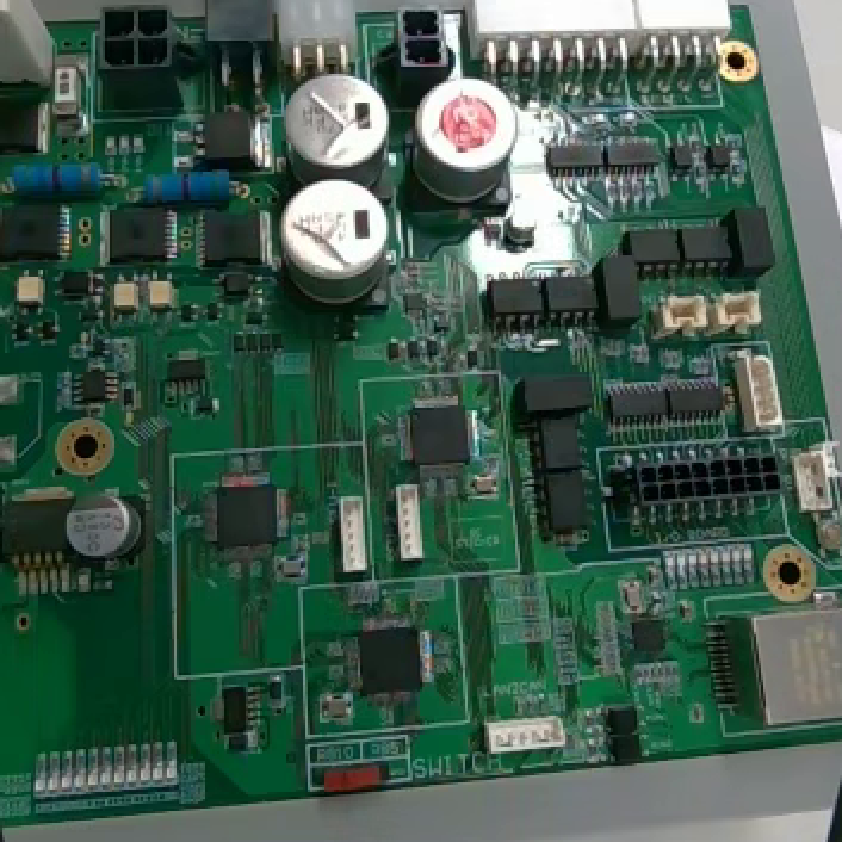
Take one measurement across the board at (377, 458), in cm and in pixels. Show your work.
Actual size ≈ 13.1 cm
Endpoints: (353, 26), (396, 786)
Apparent size = √((396 − 353)² + (786 − 26)²) = 761 px
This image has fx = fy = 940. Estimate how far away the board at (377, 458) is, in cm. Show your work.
Depth = focal length × actual size / apparent size = 940 × 13.1 / 761 = 16.2 cm
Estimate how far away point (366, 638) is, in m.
0.152
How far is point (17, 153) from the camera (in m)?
0.169
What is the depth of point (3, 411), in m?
0.158
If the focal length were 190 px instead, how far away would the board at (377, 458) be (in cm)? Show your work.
Depth = focal length × actual size / apparent size = 190 × 13.1 / 761 = 3.3 cm
